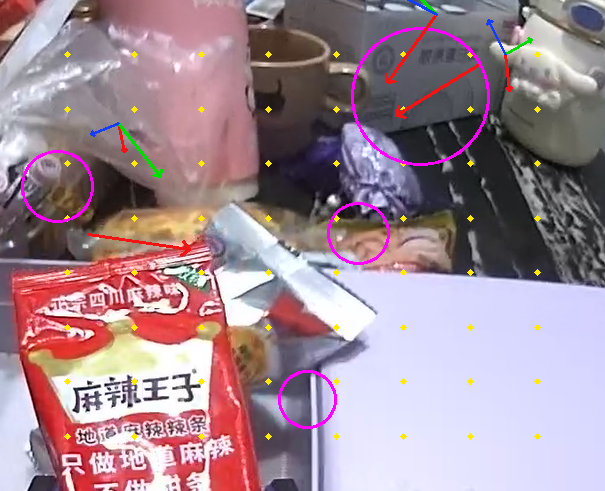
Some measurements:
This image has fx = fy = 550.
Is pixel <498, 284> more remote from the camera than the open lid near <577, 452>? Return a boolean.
true

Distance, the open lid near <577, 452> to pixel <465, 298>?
about 67 mm

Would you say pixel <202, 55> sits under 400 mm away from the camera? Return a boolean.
true

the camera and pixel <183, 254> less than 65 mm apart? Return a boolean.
false

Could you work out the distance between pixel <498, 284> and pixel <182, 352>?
about 124 mm

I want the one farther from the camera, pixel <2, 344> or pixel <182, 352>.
pixel <2, 344>

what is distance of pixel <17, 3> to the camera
about 243 mm

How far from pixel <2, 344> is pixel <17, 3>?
about 181 mm

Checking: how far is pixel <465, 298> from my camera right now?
about 190 mm

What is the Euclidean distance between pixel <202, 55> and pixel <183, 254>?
about 112 mm

